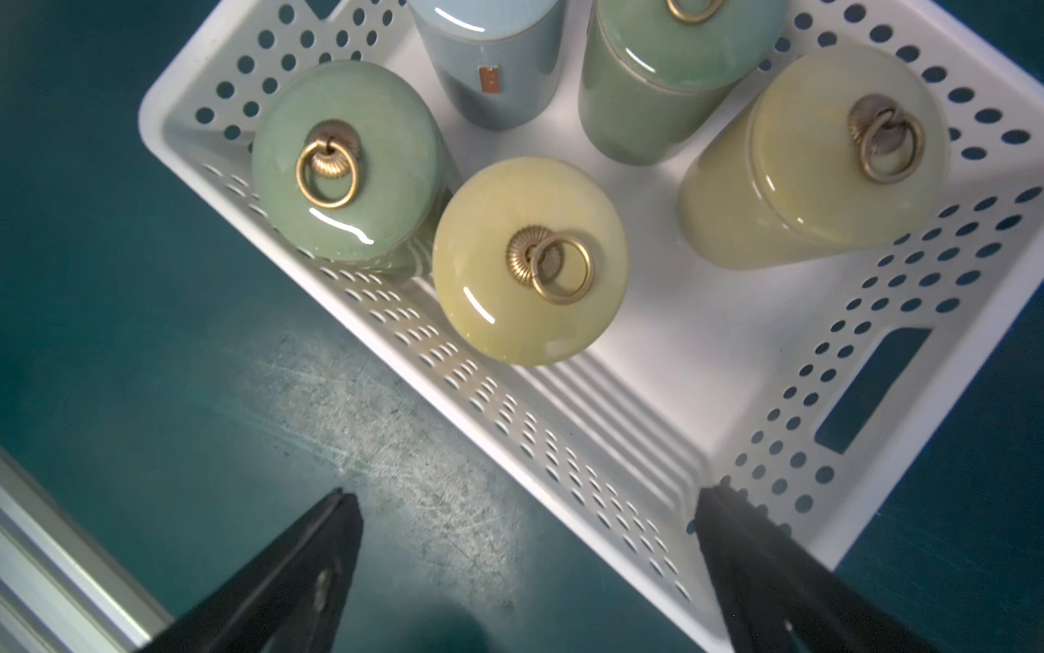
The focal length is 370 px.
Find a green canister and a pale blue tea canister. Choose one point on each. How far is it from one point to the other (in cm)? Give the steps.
Green canister: at (356, 178), depth ≈ 13.9 cm
Pale blue tea canister: at (491, 42), depth ≈ 15.8 cm
Difference in the image plane ≈ 7.9 cm
Depth difference = 15.8 - 13.9 = 1.9 cm
Straight-line distance = √(difference in the image plane² + depth difference²) = √(7.9² + 1.9²) = 8.1 cm
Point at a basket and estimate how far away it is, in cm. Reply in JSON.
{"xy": [704, 395], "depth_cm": 23.2}
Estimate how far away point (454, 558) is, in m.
0.231
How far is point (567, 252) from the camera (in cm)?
13.8
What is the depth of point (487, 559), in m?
0.231
